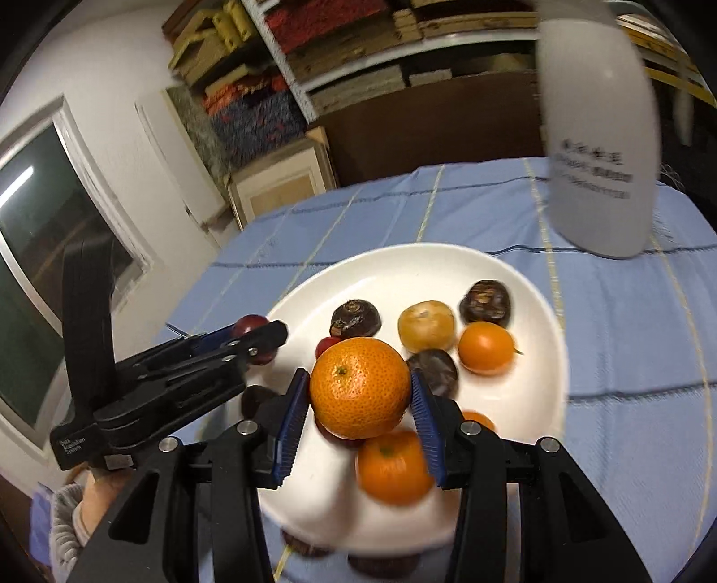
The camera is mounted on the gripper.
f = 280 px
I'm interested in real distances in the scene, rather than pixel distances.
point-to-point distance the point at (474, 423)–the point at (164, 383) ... 0.135 m
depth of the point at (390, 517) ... 0.127 m
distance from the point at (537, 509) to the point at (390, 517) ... 0.113 m
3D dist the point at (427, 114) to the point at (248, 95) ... 0.940 m
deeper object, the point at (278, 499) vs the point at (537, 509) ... the point at (278, 499)
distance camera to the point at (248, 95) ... 1.030 m
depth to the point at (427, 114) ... 0.793 m
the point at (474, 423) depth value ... 0.075 m
